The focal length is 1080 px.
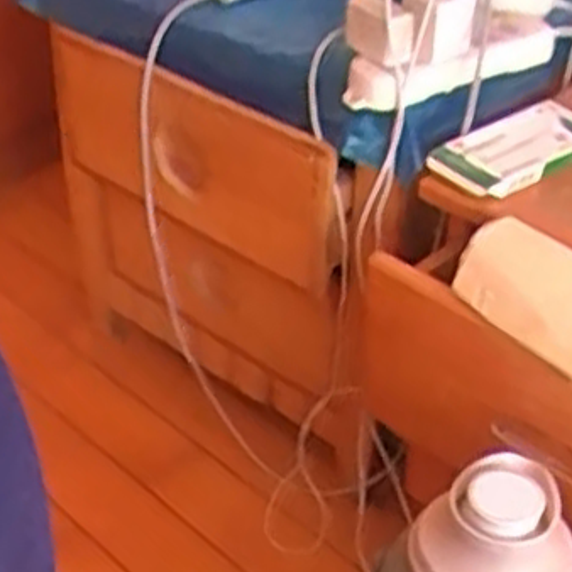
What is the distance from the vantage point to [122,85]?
109.8 centimetres

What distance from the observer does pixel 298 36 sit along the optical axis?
1.001 meters

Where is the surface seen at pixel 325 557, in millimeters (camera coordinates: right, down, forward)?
(43, 290, 1139)

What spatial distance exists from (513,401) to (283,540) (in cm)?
45.1

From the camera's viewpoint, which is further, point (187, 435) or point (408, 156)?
point (187, 435)

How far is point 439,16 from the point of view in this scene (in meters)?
0.921

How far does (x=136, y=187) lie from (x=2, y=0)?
42.6cm

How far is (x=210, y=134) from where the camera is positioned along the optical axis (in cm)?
104.3

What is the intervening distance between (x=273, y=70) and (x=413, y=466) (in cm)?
40.8

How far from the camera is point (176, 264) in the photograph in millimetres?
1264

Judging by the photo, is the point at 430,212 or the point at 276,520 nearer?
the point at 430,212

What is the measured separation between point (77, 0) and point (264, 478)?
56.0 cm

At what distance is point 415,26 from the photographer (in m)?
0.882

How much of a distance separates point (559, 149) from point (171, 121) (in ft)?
1.251

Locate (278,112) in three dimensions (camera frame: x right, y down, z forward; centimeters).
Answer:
(-0.7, -15.4, 97.3)

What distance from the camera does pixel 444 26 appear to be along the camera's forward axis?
0.921m

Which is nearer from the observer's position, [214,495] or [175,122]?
[175,122]

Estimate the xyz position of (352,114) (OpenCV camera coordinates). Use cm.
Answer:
(5.6, -14.4, 92.6)

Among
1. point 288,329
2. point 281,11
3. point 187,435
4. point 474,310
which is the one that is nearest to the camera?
point 474,310

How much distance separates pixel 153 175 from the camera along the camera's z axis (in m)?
1.126

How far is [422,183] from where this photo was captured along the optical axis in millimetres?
895

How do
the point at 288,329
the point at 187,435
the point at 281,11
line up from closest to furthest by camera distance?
1. the point at 281,11
2. the point at 288,329
3. the point at 187,435

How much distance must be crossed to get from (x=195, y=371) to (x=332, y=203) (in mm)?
377
